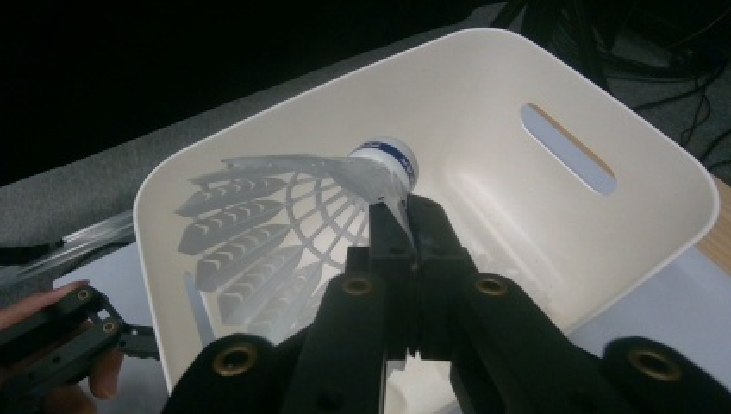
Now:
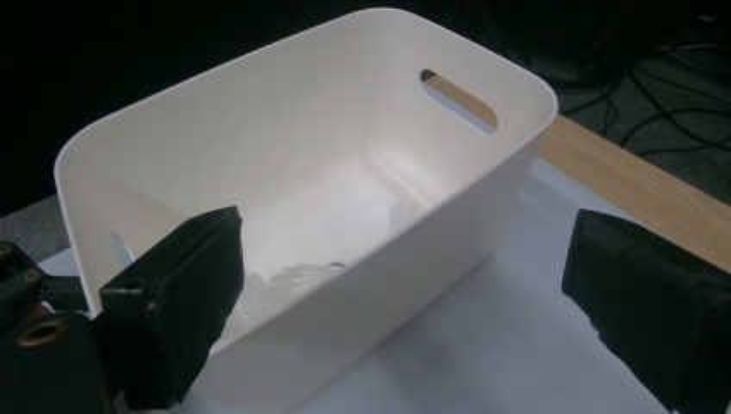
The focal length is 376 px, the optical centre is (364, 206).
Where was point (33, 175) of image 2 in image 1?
[98, 124]
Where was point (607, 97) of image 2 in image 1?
[701, 90]
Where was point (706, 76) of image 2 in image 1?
out of view
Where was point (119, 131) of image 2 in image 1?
[196, 161]
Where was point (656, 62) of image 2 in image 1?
out of view
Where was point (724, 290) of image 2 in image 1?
on the gripper
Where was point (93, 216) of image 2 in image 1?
[168, 258]
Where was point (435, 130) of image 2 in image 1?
[528, 168]
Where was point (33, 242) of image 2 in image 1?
[96, 185]
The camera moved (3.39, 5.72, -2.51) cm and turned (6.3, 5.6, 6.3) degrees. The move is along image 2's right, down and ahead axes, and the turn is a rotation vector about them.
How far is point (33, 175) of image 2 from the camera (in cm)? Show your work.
In image 1: (98, 124)
Lens distortion: small
With the camera's turn undone = (98, 124) rotated by (-6.3, -5.6, -6.3) degrees = (37, 195)
Disparity in y = 195 - 175 = 20 px
Pixels from centre = 195 - 206 = -11 px
Depth = (focal length * move down - pixels from centre * move ahead) / disparity = (376 * 5.72 - (-11) * (-2.51)) / 20 = (2150.72 - 27.61) / 20 = 2123.11 / 20 = 106.2 cm
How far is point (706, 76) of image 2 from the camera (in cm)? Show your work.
In image 1: out of view, so can't triangulate
Depth ≈ 143.4 cm
